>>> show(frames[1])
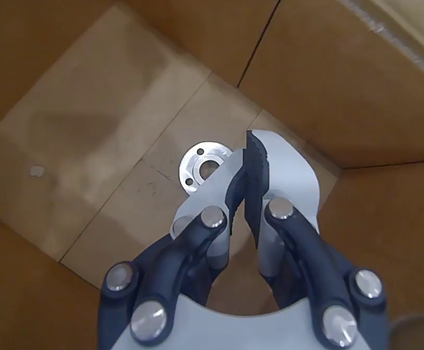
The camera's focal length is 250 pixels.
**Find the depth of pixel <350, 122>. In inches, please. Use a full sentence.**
From the viewpoint of this photo, pixel <350, 122> is 6.7 inches away.

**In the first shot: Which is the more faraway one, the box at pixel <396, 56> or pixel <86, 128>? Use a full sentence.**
Comparing the box at pixel <396, 56> with pixel <86, 128>, the object at greater depth is pixel <86, 128>.

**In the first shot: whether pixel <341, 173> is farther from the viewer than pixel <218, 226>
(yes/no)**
Yes.

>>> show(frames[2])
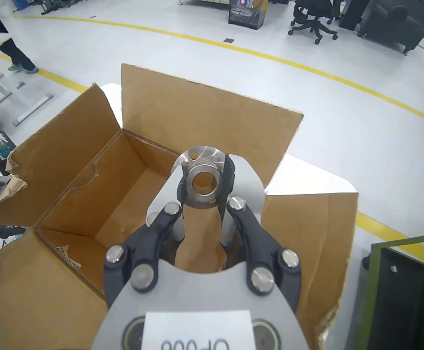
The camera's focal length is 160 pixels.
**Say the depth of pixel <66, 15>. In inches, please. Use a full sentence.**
The photo places pixel <66, 15> at a depth of 108.5 inches.

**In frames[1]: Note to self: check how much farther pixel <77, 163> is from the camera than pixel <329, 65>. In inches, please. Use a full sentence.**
Compared with pixel <329, 65>, pixel <77, 163> is farther from the lens by 4.2 inches.

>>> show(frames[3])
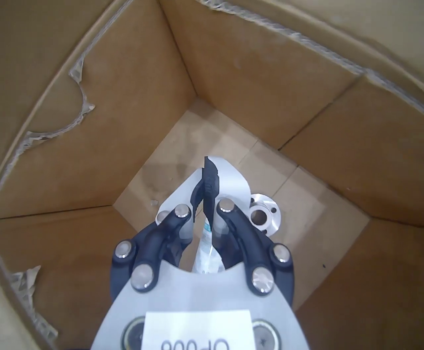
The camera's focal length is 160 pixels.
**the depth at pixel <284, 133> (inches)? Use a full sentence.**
The distance between the lens and pixel <284, 133> is 6.8 inches.

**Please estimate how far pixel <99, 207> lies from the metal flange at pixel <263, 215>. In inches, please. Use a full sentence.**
As the crow flies, pixel <99, 207> to the metal flange at pixel <263, 215> is 9.4 inches.

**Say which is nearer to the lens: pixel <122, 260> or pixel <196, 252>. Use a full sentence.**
Measured from the camera, the closer of pixel <122, 260> and pixel <196, 252> is pixel <122, 260>.

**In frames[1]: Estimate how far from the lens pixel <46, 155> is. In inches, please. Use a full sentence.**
The range from the camera to pixel <46, 155> is 9.4 inches.

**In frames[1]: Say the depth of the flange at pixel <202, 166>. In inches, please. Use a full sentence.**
The estimated depth of the flange at pixel <202, 166> from the camera is 9.8 inches.

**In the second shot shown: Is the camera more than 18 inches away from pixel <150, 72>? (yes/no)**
No.

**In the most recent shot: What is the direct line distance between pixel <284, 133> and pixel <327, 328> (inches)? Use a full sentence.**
The vector from pixel <284, 133> to pixel <327, 328> has a length of 8.3 inches.

